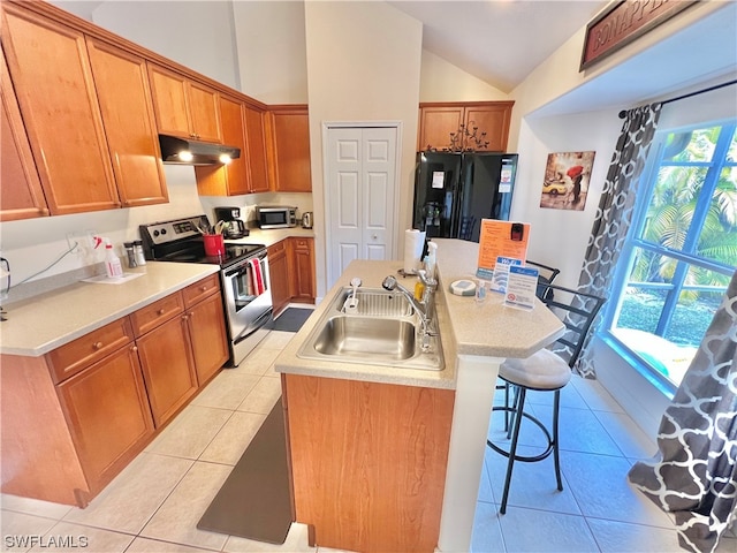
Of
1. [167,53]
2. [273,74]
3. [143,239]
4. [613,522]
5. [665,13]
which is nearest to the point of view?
[665,13]

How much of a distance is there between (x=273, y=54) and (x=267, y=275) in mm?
2744

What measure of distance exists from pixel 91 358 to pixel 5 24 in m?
1.56

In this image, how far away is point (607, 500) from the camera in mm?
1615

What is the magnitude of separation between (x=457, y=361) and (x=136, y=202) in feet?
7.50

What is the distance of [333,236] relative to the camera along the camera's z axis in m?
3.77

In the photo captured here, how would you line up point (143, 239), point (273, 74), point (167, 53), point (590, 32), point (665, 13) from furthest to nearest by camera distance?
point (273, 74), point (167, 53), point (143, 239), point (590, 32), point (665, 13)

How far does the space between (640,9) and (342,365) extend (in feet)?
6.76

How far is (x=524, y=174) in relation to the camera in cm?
330

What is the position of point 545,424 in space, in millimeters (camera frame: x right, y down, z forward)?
(1209, 1012, 2125)

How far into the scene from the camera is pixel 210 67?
3469 mm

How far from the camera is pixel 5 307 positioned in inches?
64.0

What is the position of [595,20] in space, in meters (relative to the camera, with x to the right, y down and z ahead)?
(1.30, -1.46, 1.77)

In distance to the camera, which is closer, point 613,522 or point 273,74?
point 613,522

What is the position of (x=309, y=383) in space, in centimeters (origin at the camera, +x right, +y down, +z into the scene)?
(-22, 40, 117)

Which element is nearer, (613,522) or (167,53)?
(613,522)

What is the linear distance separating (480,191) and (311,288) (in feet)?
7.55

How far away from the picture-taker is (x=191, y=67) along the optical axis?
10.6 ft

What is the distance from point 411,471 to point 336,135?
10.8ft

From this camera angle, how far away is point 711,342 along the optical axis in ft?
4.69

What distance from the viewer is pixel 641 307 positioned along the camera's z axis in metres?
2.35

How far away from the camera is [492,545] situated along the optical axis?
142cm

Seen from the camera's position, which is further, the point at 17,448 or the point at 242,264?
the point at 242,264
